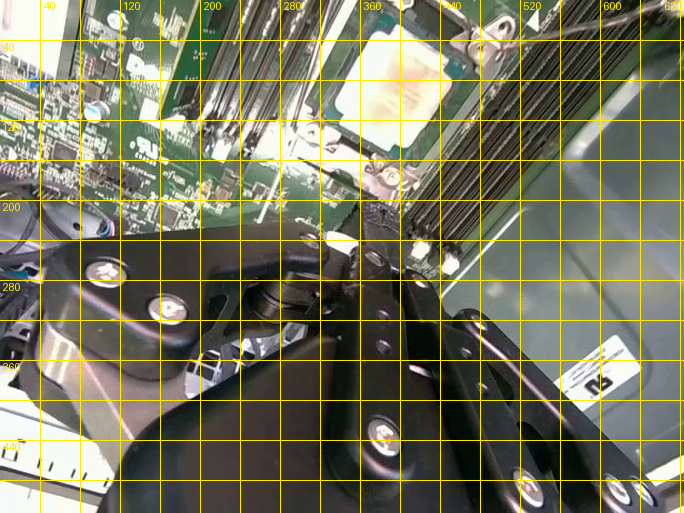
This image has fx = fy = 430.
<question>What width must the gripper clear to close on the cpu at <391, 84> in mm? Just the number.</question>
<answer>43</answer>
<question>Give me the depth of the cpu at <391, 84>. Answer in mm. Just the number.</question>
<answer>191</answer>
